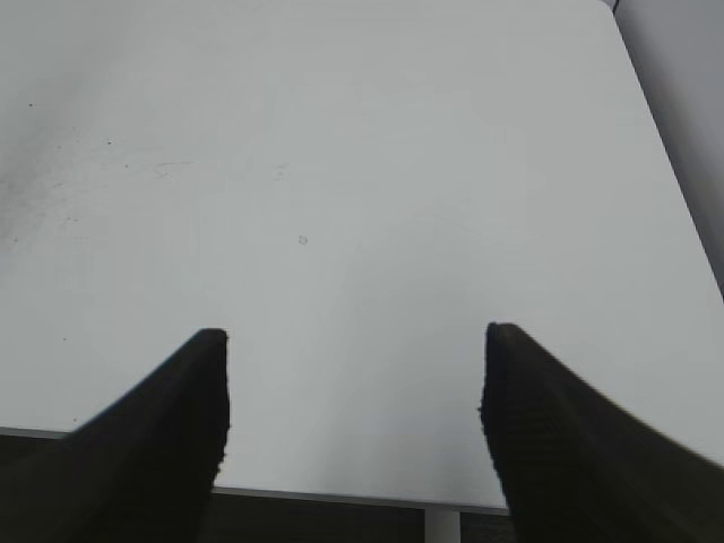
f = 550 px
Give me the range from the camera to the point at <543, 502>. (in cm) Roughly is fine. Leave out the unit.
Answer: 9
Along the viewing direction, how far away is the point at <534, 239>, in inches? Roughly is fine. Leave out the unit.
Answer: 17
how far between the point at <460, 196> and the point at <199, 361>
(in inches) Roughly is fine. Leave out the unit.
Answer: 15
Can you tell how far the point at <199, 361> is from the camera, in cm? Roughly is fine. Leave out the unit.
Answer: 10
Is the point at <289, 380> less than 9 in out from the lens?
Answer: No
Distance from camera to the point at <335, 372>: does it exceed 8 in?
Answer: Yes
